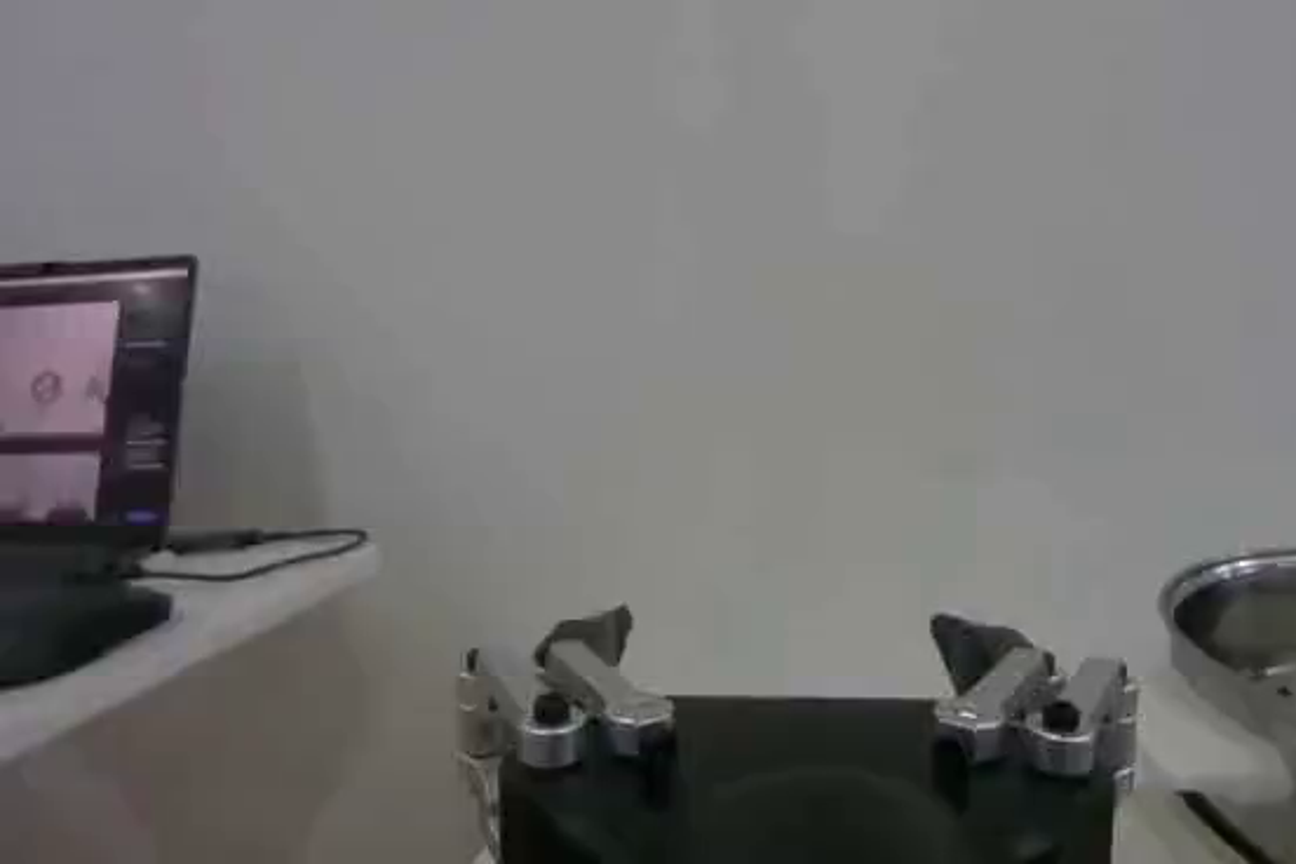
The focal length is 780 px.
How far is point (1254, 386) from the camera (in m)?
0.619
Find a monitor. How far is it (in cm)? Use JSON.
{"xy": [97, 320], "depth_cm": 67.9}
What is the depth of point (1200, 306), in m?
0.618
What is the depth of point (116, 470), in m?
0.650
